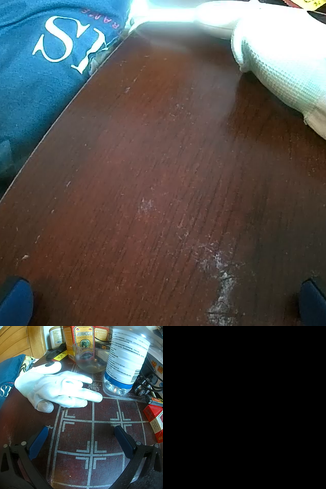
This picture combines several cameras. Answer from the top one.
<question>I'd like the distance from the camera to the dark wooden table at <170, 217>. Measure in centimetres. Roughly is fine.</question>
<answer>16 cm, roughly.</answer>
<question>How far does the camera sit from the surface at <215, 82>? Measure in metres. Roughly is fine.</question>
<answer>Somewhere near 0.23 m.</answer>
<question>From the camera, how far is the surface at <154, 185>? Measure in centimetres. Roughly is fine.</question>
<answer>I'd estimate 18 cm.</answer>
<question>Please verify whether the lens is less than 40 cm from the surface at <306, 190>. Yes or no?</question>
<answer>Yes.</answer>
